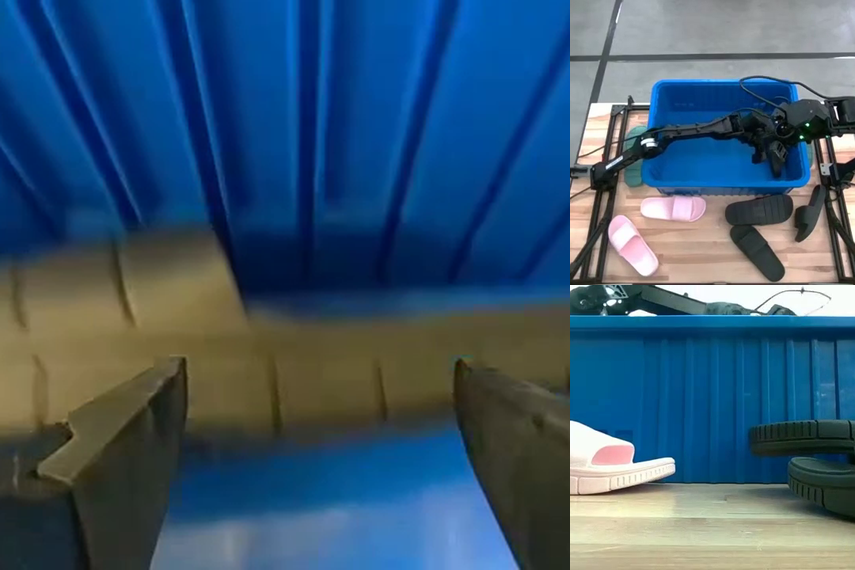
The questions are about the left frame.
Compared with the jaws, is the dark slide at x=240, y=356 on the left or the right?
The dark slide at x=240, y=356 is positioned to the gripper's left.
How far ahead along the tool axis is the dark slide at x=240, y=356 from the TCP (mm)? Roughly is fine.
The approach-axis offset between the TCP and the dark slide at x=240, y=356 is 12 mm.
